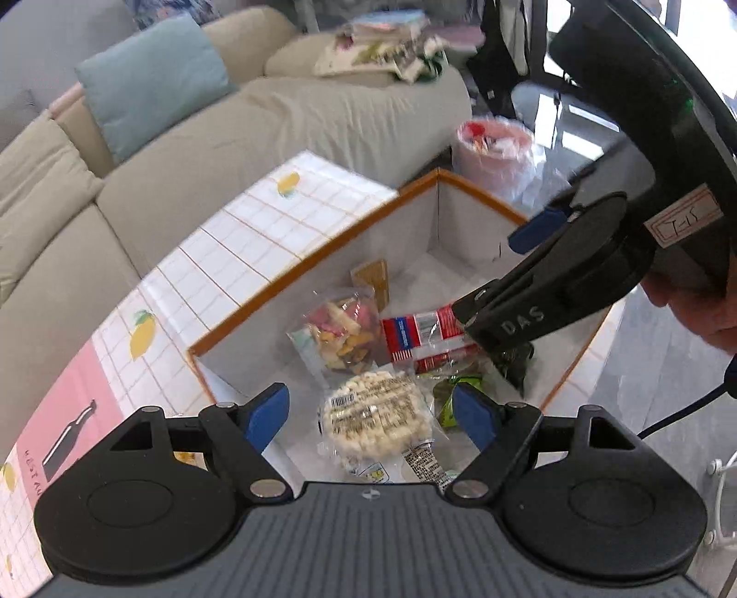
the depth at the white box located at (323, 272)?

12.1 in.

Estimate the distance between the camera and the spot at (178, 411).

13.6 in.

What's the camera depth reading for the puffed-rice bag located at (376, 421)?

9.8 in.

Depth-wise, which is further back, the grey sofa located at (286, 124) or the tiled cloth located at (258, 230)?

The grey sofa.

